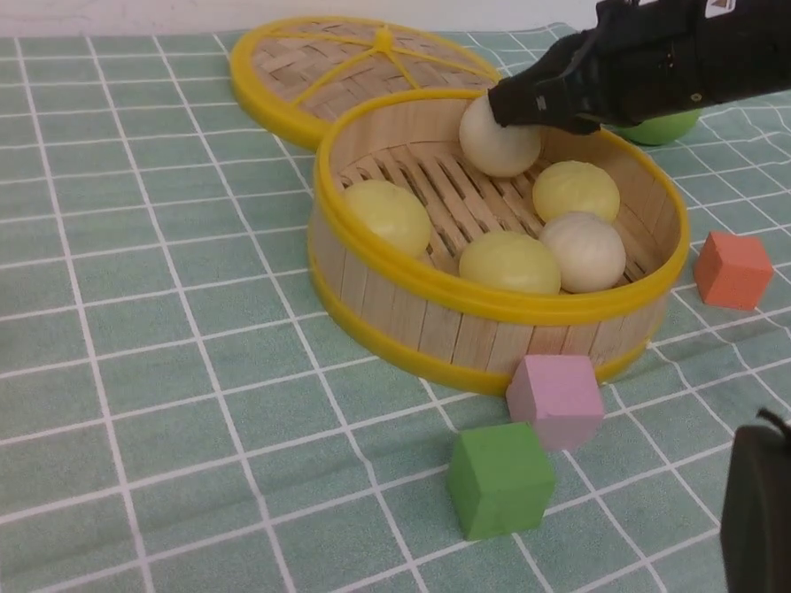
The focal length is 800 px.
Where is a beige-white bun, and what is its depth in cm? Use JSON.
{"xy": [496, 136], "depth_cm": 50.7}
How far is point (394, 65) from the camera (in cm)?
61.4
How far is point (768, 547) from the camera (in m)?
0.09
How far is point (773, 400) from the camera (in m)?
0.45
